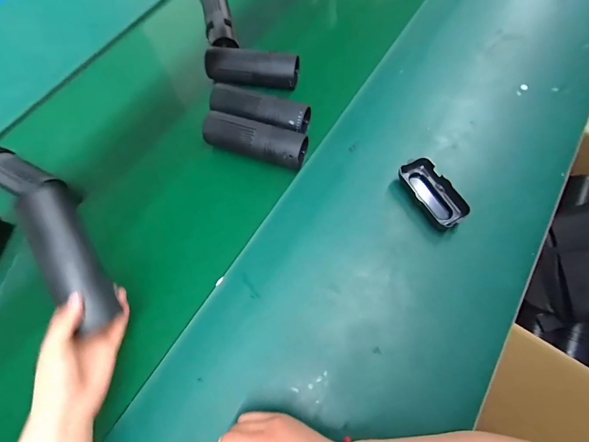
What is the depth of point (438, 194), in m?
0.46
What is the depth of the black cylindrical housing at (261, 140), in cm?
50.5
